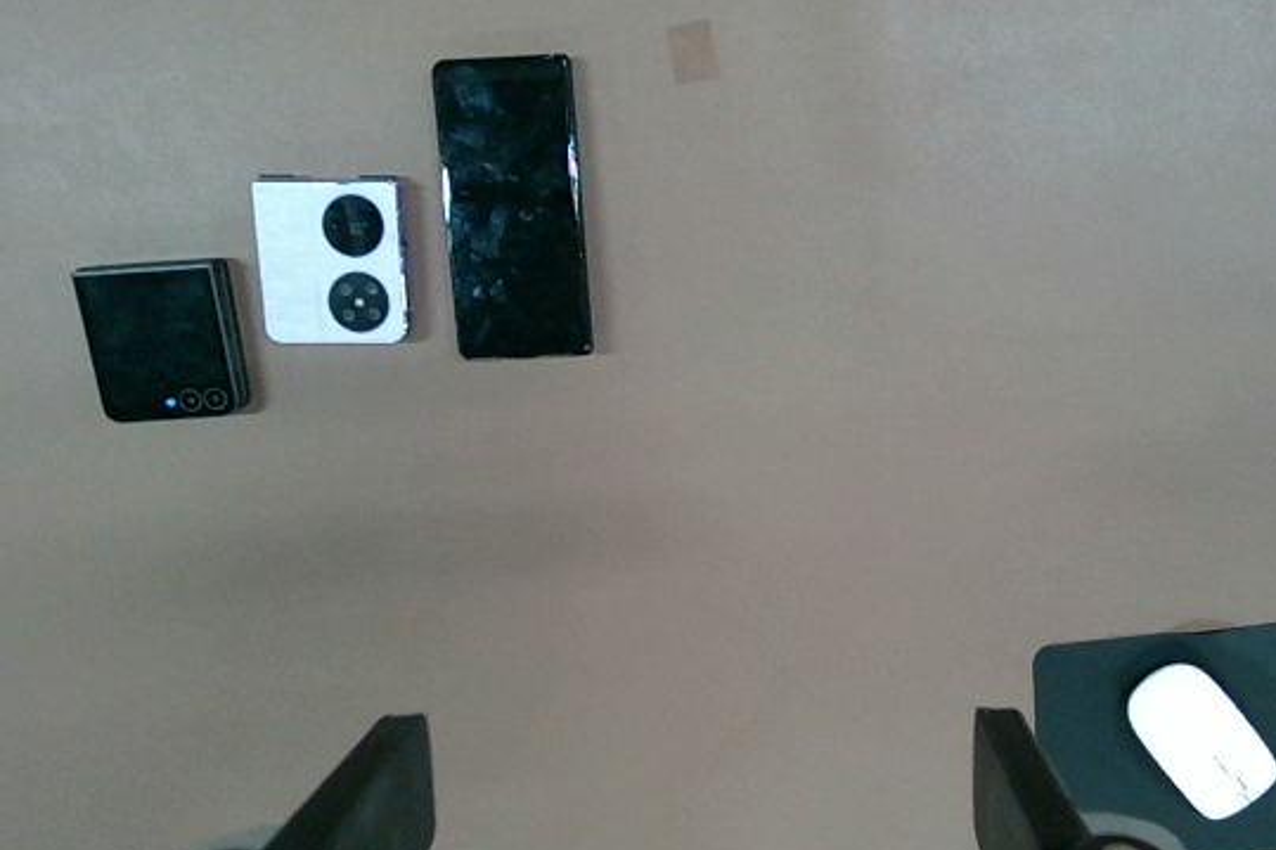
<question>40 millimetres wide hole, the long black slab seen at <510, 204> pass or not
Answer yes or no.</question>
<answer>no</answer>
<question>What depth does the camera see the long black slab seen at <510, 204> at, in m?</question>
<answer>It's roughly 0.483 metres from the lens.</answer>
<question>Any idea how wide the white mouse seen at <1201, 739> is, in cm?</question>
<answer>Best guess: 5.7 centimetres.</answer>
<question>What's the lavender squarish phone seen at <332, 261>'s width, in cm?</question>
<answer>Roughly 7.6 centimetres.</answer>
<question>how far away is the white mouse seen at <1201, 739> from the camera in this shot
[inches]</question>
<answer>I'd estimate 21.5 inches.</answer>
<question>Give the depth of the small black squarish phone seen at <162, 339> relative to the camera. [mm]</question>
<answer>Looks like 483 millimetres.</answer>
